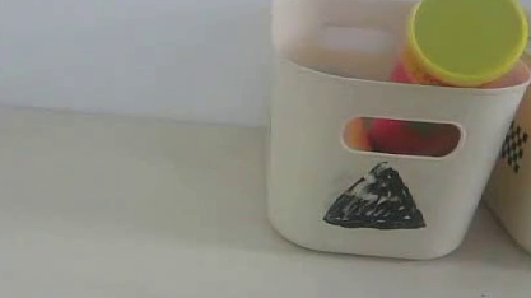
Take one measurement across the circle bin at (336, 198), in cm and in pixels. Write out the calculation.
Physical size ≈ 15.6 cm
Opposite edges: (271, 118), (504, 137)
Size in the image = √((504 - 271)² + (137 - 118)²) = 234 px
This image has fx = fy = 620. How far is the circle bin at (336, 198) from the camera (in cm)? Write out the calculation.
Distance = focal length × physical size / size in the image = 620 × 15.6 / 234 = 41.3 cm
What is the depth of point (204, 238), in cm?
48.2
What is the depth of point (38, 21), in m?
0.631
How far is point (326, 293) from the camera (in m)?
0.433
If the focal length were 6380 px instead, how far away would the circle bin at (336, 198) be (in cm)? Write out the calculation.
Distance = focal length × physical size / size in the image = 6380 × 15.6 / 234 = 425.3 cm
